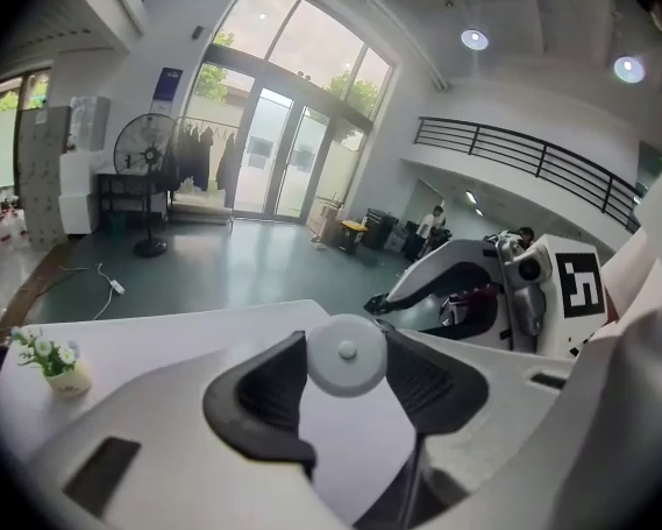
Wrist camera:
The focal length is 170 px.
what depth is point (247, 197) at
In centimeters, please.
312.0 cm

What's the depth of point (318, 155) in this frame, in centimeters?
337.4 cm

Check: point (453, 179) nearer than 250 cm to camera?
no

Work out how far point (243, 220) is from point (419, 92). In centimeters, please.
577.5 cm

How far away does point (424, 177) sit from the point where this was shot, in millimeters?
5276 mm

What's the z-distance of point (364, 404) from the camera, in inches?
17.2 in

